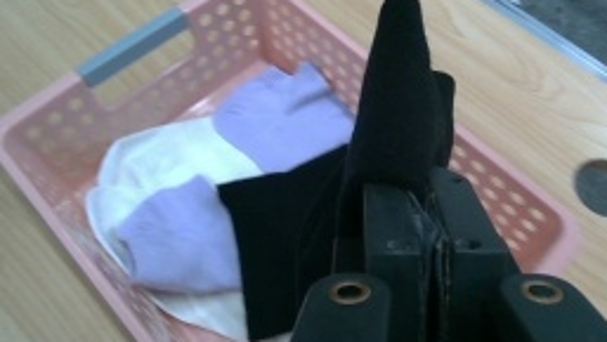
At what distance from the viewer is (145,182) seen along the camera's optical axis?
392 millimetres

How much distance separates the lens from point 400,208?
93mm

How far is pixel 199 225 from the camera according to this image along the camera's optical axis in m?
0.360

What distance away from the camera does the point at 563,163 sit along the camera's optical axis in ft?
1.230

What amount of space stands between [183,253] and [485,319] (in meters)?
0.291

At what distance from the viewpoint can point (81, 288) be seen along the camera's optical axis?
367 mm

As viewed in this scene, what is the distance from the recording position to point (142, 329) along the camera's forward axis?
10.42 inches

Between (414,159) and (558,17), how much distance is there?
1332mm

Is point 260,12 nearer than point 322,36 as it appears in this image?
No

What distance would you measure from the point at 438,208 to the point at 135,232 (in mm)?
299

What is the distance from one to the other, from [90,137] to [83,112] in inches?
0.93

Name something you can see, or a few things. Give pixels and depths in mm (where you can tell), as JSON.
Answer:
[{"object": "black sock", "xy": [400, 97]}, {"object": "pink basket", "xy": [57, 149], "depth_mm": 366}]

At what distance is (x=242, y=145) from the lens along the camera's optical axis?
402 mm

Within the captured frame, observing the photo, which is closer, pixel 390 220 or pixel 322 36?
pixel 390 220

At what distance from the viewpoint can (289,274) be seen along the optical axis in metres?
0.336

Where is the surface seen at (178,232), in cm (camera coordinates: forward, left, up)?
(35.6, 8.2, -4.1)

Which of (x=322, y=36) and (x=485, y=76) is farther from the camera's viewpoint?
(x=485, y=76)

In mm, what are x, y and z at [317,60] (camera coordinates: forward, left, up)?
(386, -12, 83)
